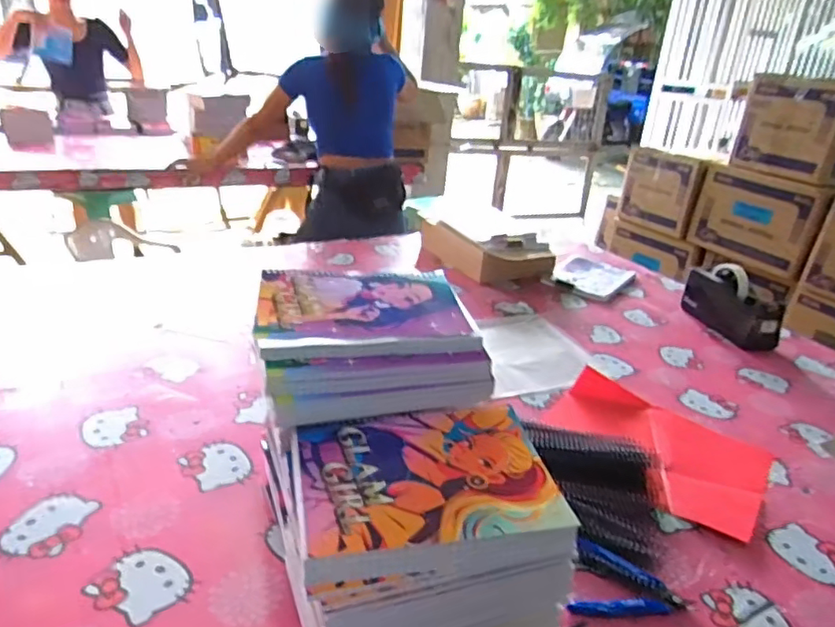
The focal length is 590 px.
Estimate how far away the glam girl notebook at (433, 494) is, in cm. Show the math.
Edge pixels: (297, 516), (554, 482)
True size ~ 21.0 cm
Apparent size = sqrt((554 - 297)**2 + (516 - 482)**2) = 259 px
Distance from the camera = focal length * true size / apparent size = 590 * 21.0 / 259 = 47.8 cm
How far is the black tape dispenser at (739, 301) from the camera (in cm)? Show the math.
Edge pixels: (687, 277), (780, 337)
True size ~ 21.9 cm
Apparent size = sqrt((780 - 687)**2 + (337 - 277)**2) = 111 px
Distance from the camera = focal length * true size / apparent size = 590 * 21.9 / 111 = 116.4 cm
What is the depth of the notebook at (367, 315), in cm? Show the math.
Edge pixels: (252, 331), (474, 322)
True size ~ 22.2 cm
Apparent size = sqrt((474 - 252)**2 + (331 - 322)**2) = 222 px
Distance from the camera = focal length * true size / apparent size = 590 * 22.2 / 222 = 59.0 cm
